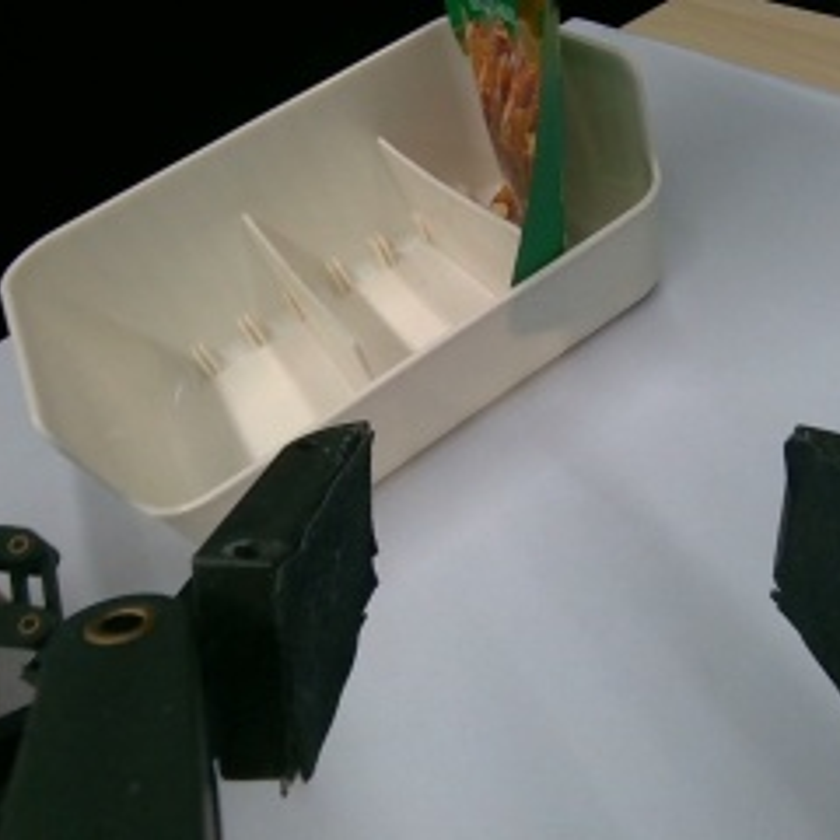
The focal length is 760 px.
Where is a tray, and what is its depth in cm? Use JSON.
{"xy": [78, 299], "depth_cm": 31.8}
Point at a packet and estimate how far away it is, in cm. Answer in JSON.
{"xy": [516, 89], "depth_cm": 27.9}
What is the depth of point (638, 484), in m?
0.262
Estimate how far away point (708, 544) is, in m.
0.239
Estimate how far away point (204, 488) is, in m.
0.314
